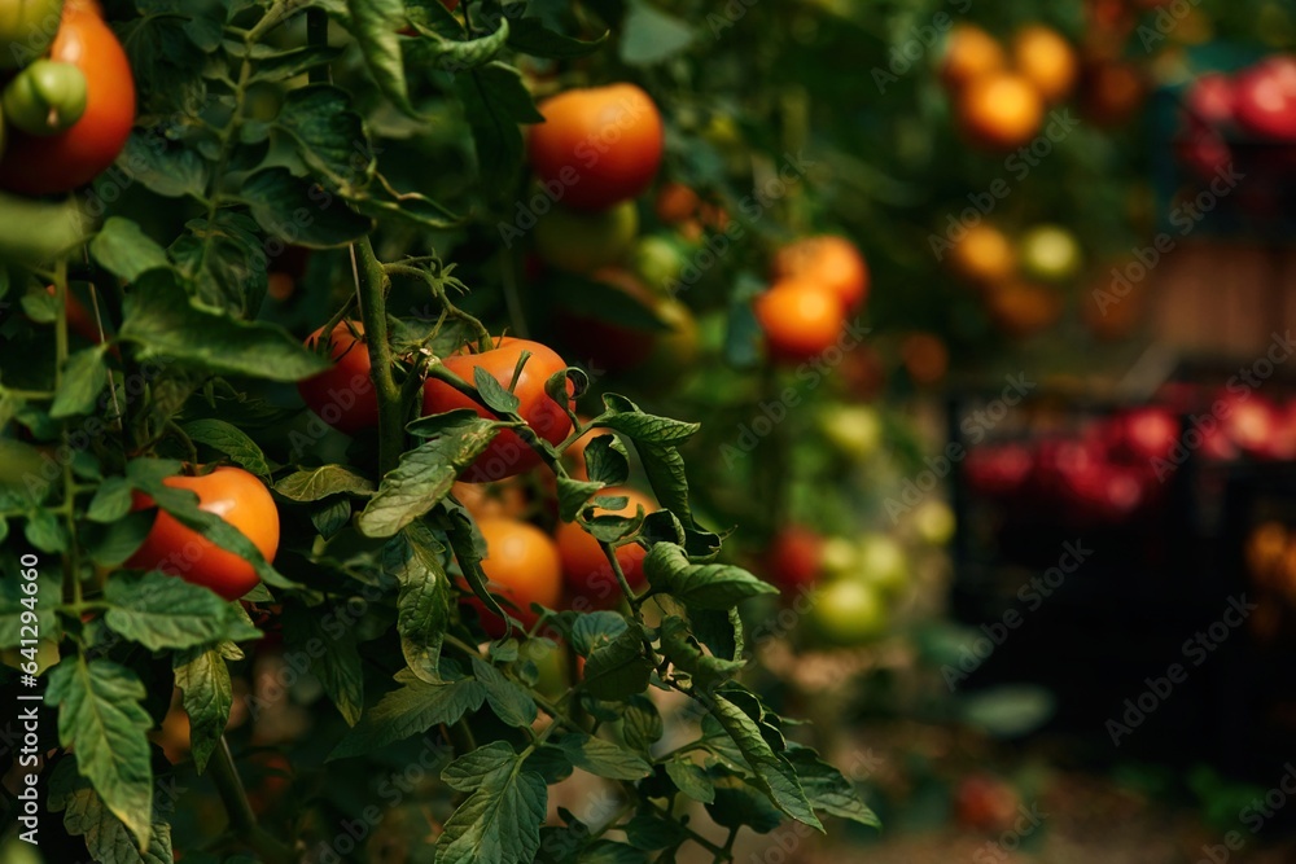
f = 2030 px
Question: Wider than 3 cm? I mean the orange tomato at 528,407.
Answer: yes

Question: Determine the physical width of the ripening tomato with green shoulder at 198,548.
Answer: ~6.6 cm

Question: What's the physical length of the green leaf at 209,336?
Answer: ~8.0 cm

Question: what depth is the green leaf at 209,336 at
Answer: ~80.3 cm

